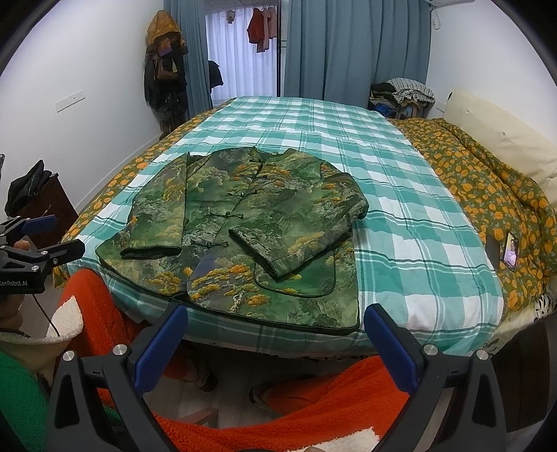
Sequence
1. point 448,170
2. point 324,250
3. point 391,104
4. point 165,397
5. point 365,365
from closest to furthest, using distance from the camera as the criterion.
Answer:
1. point 365,365
2. point 324,250
3. point 165,397
4. point 448,170
5. point 391,104

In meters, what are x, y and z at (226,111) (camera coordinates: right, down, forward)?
(-0.322, -0.869, 1.226)

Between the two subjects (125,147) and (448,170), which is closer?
(448,170)

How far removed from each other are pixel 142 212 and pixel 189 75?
2587 mm

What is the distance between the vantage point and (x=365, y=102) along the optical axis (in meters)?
1.886

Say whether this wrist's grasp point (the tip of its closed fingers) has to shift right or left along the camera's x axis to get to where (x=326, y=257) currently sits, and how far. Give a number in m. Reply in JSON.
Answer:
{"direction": "right", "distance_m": 0.094}

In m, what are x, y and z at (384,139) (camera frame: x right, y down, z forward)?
(0.606, -0.559, 0.973)

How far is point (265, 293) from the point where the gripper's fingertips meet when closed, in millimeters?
211

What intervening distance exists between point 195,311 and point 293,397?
0.299 meters

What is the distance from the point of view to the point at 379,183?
65.0 cm

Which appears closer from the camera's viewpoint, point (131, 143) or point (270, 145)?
point (270, 145)

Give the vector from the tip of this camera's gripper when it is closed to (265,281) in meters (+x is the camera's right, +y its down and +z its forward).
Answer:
(-0.015, 0.030, 0.217)

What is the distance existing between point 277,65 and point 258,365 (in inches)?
119.38

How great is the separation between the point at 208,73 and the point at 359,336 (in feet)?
10.030

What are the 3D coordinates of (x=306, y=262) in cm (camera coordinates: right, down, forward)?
(5.9, 4.0, 38.2)

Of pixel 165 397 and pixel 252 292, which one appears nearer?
pixel 252 292

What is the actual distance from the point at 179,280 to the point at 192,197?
27.8cm

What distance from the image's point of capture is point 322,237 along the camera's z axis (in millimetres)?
391

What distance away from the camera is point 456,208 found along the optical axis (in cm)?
56.3

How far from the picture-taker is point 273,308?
1.039 ft

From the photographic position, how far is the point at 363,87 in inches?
69.36

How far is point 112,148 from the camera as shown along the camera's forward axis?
5.369ft

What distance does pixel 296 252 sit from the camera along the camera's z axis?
37.0 centimetres

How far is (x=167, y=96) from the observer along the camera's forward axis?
1.858 meters

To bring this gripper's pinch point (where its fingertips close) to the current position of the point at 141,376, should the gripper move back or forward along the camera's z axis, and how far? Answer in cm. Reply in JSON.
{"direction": "back", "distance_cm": 6.7}

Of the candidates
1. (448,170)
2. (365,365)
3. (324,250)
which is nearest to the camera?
(365,365)

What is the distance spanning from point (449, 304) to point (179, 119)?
307.0cm
